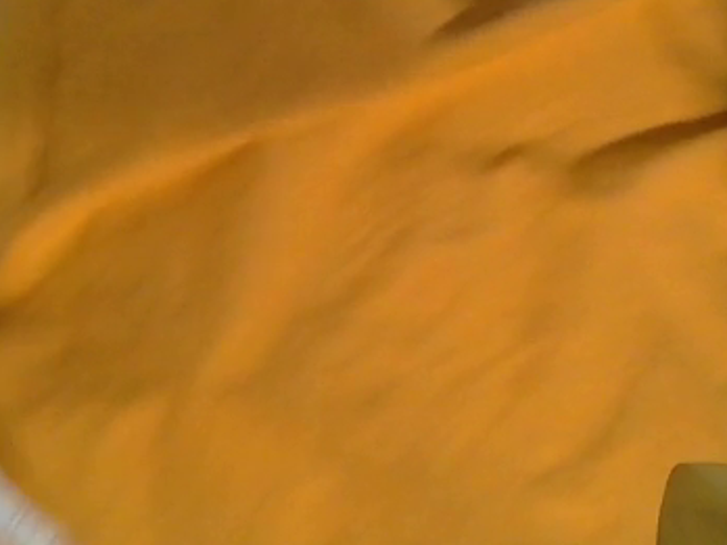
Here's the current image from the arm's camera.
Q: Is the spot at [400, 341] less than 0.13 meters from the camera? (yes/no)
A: no
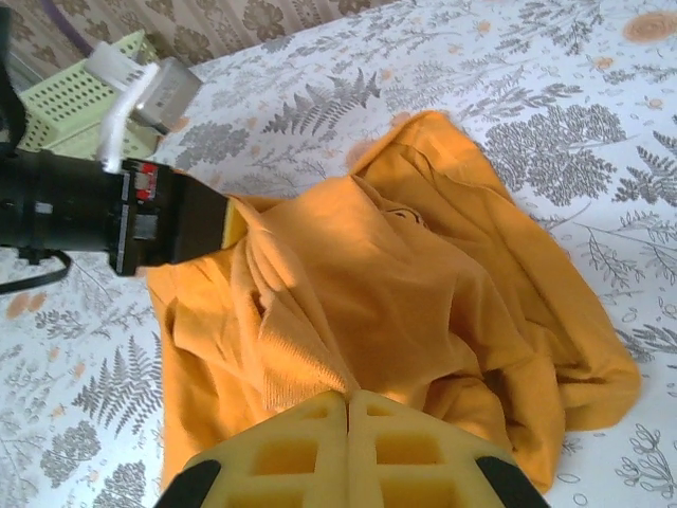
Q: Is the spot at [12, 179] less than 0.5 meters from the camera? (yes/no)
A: yes
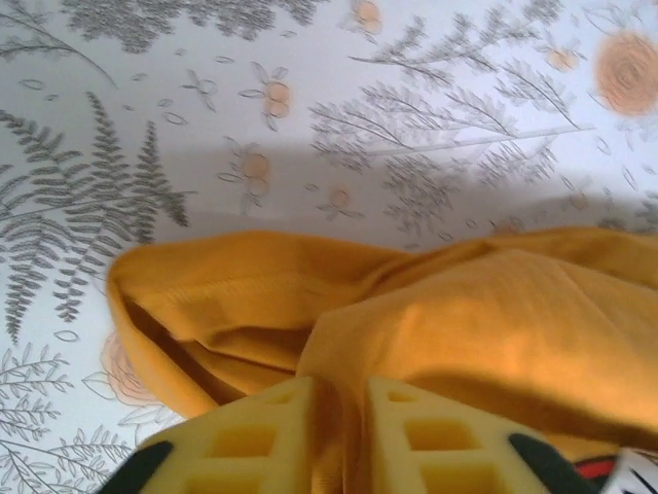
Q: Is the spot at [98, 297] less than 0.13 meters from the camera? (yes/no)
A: no
